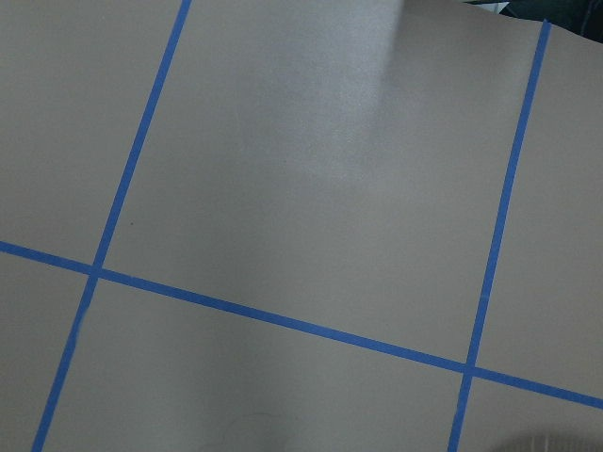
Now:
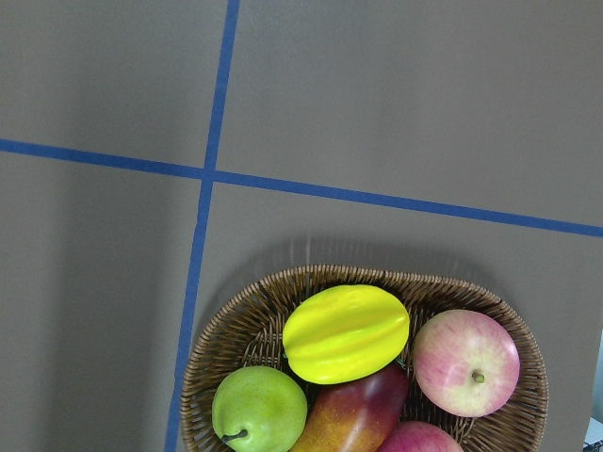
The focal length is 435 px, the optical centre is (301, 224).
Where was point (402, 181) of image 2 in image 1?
out of view
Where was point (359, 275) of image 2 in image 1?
out of view
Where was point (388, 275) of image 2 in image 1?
out of view
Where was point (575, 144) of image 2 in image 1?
out of view
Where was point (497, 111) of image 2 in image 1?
out of view
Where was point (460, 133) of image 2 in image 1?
out of view
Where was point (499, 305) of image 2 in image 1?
out of view
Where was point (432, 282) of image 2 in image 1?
out of view
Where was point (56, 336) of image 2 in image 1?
out of view
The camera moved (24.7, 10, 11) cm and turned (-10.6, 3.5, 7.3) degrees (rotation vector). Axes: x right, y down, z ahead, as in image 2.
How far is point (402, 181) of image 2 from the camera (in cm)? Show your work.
Same point in image 1: out of view, so can't triangulate
Depth: about 38.8 cm
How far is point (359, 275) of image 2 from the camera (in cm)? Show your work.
Same point in image 1: out of view, so can't triangulate
Depth: about 34.6 cm
